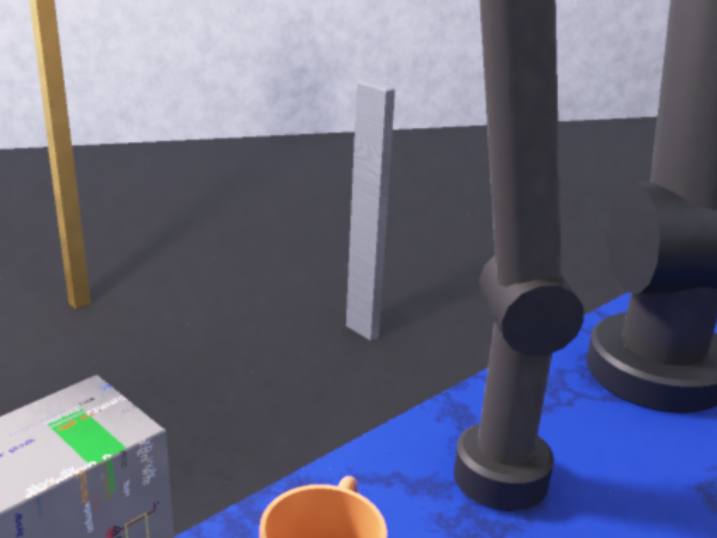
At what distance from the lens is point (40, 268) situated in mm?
2594

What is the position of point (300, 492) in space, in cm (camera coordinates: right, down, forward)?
(-3.8, 14.7, 56.8)

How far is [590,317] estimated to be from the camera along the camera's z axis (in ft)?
3.08

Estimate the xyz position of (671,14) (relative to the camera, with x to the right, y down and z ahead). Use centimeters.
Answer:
(24.9, -20.4, 73.4)

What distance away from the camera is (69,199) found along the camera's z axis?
2246 millimetres

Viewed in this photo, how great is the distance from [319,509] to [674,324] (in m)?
0.38

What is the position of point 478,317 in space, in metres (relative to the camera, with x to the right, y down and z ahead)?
(0.328, 0.136, 2.456)

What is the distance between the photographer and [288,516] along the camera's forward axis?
571mm

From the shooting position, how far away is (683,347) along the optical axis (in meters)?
0.79

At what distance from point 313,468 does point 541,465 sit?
17.6 cm

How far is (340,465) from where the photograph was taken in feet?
2.31

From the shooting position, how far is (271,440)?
1.93 metres

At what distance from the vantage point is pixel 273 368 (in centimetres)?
218.2

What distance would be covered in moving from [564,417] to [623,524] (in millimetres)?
129

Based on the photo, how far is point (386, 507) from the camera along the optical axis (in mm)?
666
